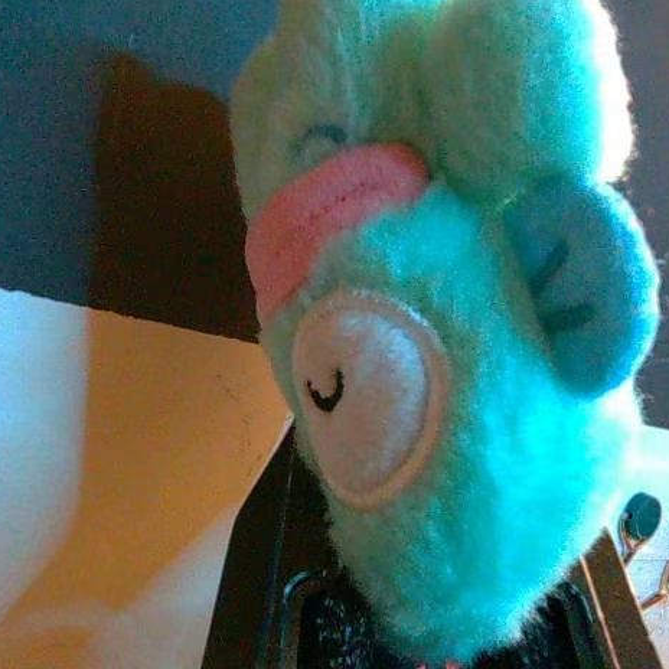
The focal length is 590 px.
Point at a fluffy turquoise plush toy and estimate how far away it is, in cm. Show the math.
Position in the image: (447, 338)
Opposite edges: (261, 338), (658, 273)
Apparent span = sqrt((658 - 261)^2 + (338 - 273)^2) = 402 px
Real span ≈ 4.1 cm
Distance from the camera = focal length * real span / apparent span = 590 * 4.1 / 402 = 6.0 cm
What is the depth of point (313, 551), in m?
0.07
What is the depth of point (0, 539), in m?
0.10
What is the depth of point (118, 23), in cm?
10.2
